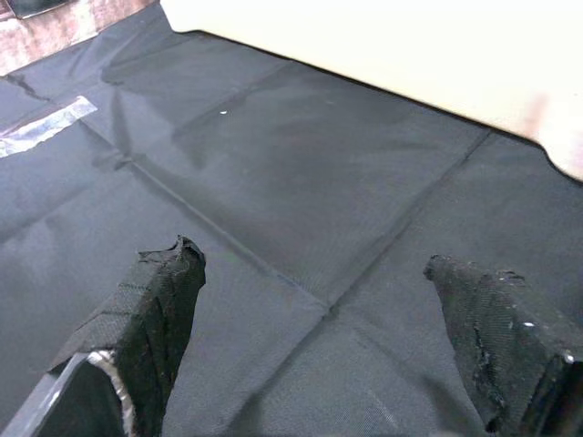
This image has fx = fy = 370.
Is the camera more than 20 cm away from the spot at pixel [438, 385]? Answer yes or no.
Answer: No.
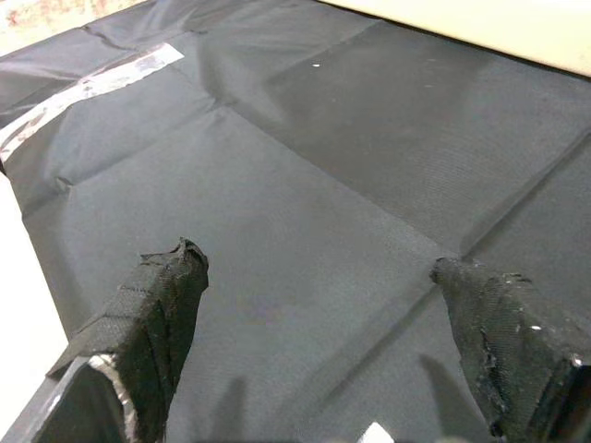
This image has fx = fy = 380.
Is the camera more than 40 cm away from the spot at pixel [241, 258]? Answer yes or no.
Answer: No.
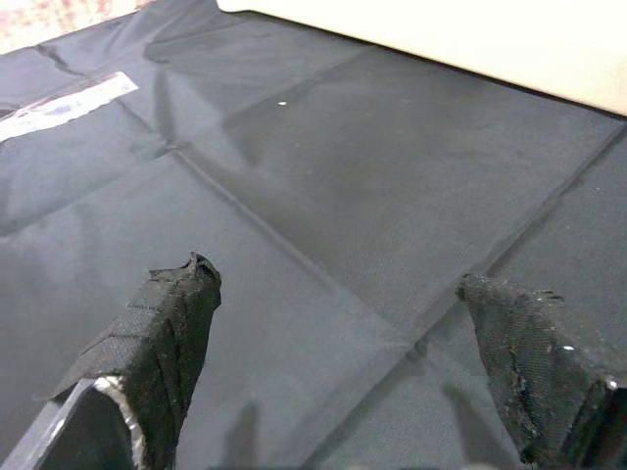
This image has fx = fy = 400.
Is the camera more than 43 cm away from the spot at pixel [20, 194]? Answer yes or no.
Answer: No.
